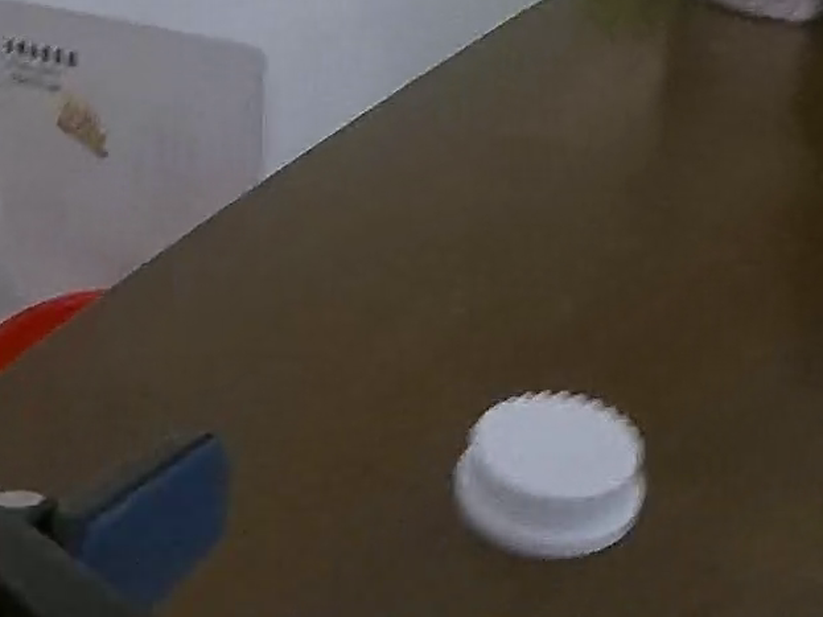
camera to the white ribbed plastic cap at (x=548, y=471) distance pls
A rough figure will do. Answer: 21 cm
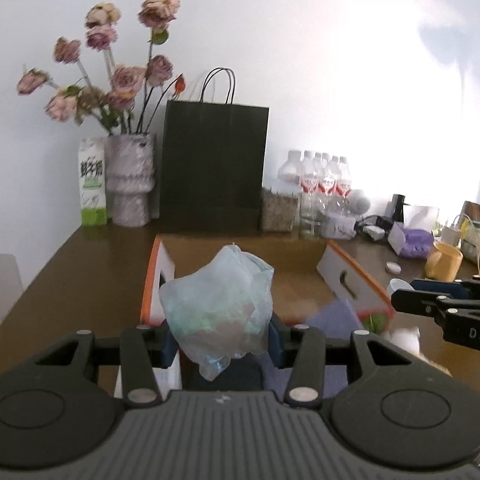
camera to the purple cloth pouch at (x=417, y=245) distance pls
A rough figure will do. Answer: 66 cm
